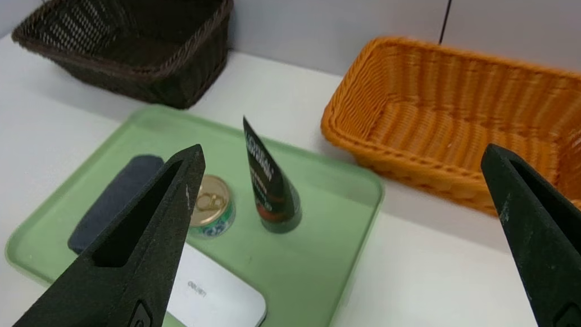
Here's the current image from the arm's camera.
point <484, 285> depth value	34.7 cm
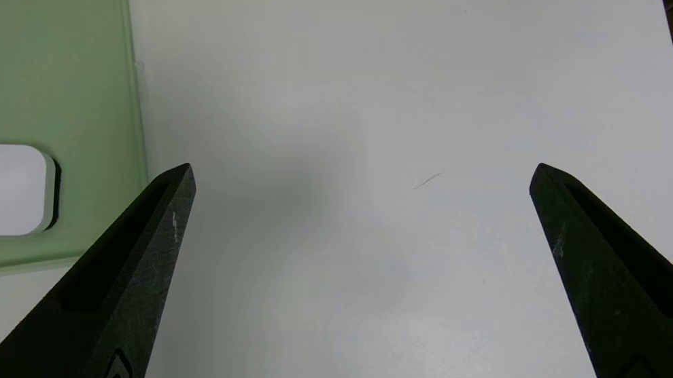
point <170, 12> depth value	33.6 cm
